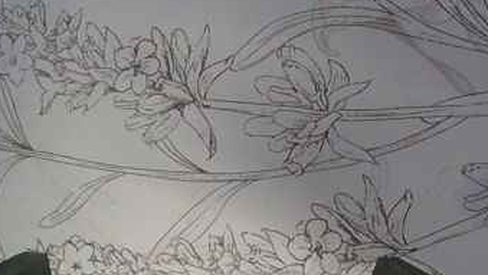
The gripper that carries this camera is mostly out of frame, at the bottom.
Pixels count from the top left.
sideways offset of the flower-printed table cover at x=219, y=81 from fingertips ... right by 6 mm
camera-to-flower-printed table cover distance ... 214 mm
